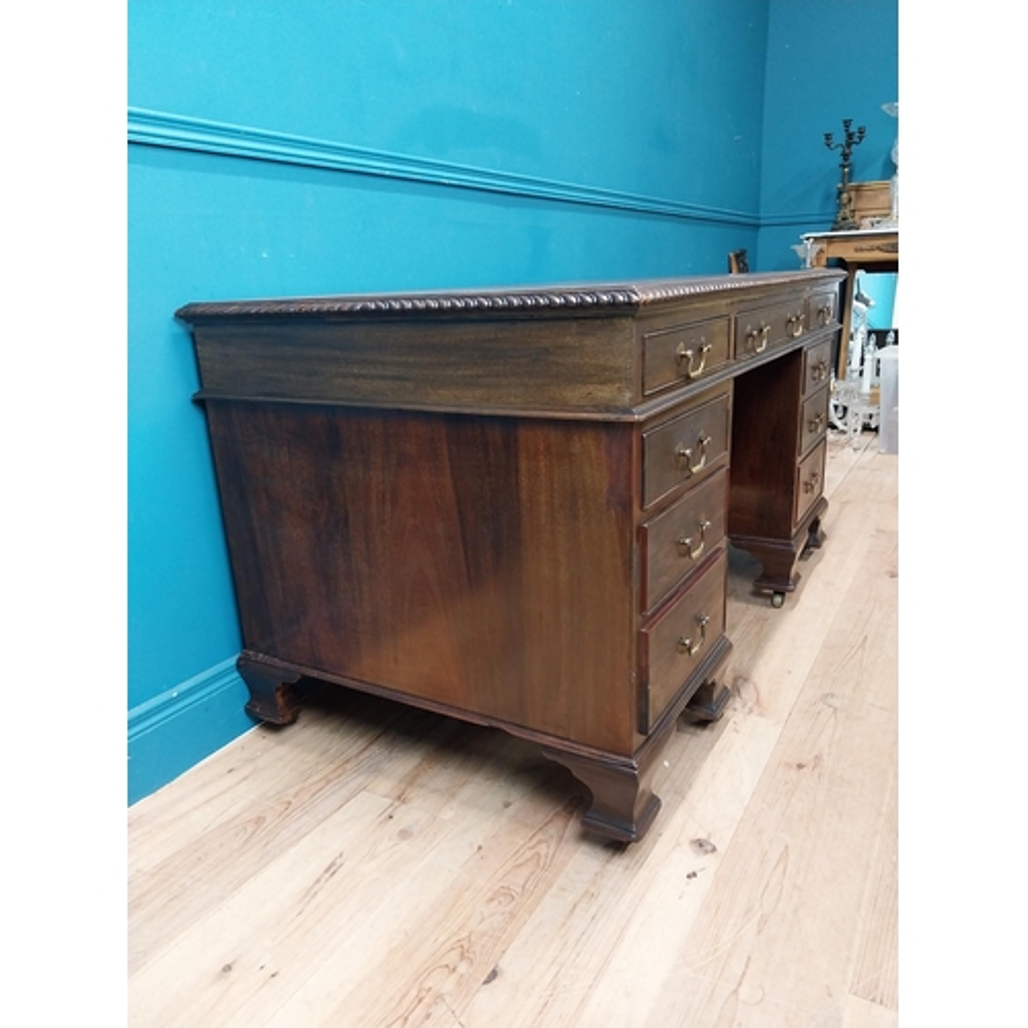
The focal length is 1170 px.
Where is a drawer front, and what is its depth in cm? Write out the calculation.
Location: (683, 638)
Edges: (642, 730), (724, 552)
Span in the image = √((724 − 642)² + (730 − 552)²) = 196 px
Actual span ≈ 32.3 cm
Distance from the camera = focal length × actual span ÷ span in the image = 1170 × 32.3 ÷ 196 = 192.8 cm
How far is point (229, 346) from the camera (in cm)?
198.0
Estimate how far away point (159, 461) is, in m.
1.994
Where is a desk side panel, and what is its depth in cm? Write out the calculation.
Location: (438, 558)
Edges: (221, 475), (632, 628)
Span in the image = √((632 − 221)² + (628 − 475)²) = 439 px
Actual span ≈ 70.6 cm
Distance from the camera = focal length × actual span ÷ span in the image = 1170 × 70.6 ÷ 439 = 188.2 cm
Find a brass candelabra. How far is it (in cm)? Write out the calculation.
Location: (843, 167)
Edges: (843, 231), (846, 118)
Span in the image = √((846 − 843)² + (231 − 118)²) = 113 px
Actual span ≈ 47.9 cm
Distance from the camera = focal length × actual span ÷ span in the image = 1170 × 47.9 ÷ 113 = 496.0 cm
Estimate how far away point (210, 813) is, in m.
1.964
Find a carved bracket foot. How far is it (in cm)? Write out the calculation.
Location: (613, 794)
Edges: (543, 747), (648, 827)
Span in the image = √((648 − 543)² + (827 − 747)²) = 132 px
Actual span ≈ 20.5 cm
Distance from the camera = focal length × actual span ÷ span in the image = 1170 × 20.5 ÷ 132 = 181.7 cm
